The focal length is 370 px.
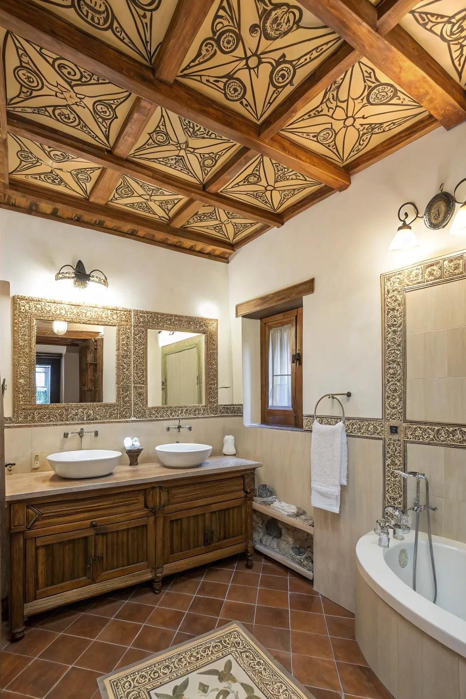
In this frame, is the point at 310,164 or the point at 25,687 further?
the point at 310,164

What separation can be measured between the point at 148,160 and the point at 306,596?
9.92ft

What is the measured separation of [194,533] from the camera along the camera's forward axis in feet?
8.98

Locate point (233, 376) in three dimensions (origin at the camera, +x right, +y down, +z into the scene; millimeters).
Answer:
(3, 267, 3677)

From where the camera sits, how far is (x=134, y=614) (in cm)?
226

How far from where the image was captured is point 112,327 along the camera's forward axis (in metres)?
3.05

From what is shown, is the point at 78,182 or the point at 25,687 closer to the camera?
the point at 25,687

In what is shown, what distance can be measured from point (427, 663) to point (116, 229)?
10.8ft

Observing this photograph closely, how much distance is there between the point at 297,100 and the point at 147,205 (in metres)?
1.45

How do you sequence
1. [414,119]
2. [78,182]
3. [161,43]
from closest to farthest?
[161,43] < [414,119] < [78,182]

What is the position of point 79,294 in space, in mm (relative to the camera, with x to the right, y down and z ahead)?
(-1215, -434, 2914)

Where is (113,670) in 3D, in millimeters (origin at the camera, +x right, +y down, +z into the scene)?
(-595, 1603, 1805)

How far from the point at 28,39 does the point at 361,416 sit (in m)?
2.46

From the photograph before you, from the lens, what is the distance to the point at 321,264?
2.75 metres

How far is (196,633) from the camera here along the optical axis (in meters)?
2.08

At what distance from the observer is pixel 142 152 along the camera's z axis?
2205 millimetres

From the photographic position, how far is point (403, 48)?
1.55 metres

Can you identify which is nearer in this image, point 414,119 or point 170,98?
point 170,98

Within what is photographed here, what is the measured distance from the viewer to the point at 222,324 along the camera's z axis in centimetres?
372

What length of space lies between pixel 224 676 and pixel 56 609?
4.00 feet

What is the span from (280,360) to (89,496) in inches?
77.0

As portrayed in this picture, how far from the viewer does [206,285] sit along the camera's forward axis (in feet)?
12.0

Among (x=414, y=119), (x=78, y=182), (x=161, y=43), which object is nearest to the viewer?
(x=161, y=43)
